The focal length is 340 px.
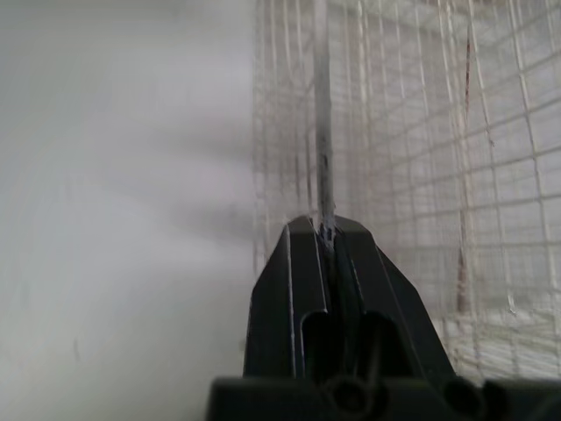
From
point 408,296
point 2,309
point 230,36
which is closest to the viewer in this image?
point 408,296

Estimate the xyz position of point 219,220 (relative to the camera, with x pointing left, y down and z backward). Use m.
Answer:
(0.030, 0.005, -0.169)

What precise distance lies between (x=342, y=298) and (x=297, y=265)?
0.43 inches

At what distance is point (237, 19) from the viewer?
7.41 inches

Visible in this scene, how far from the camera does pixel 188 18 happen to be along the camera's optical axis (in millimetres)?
177

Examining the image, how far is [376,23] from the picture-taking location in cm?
22.0

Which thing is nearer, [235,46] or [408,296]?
[408,296]

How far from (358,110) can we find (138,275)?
0.153m

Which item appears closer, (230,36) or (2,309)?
(2,309)

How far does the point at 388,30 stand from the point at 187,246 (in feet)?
0.613

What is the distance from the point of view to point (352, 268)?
0.067 metres

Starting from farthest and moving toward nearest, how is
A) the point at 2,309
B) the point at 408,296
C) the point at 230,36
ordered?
the point at 230,36 → the point at 2,309 → the point at 408,296

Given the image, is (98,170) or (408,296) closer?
(408,296)

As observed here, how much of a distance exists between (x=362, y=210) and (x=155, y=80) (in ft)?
0.428

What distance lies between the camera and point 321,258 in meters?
0.072

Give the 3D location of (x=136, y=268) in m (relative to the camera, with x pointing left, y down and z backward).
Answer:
(0.065, 0.026, -0.152)

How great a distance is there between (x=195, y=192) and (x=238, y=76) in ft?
0.224

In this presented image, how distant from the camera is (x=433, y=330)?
0.062m

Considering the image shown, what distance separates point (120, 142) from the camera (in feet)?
0.515

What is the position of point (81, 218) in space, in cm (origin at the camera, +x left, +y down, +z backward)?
(8.7, 0.3, -14.7)

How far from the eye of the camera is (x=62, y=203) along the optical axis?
0.478ft

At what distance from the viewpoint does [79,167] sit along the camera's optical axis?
0.491 feet
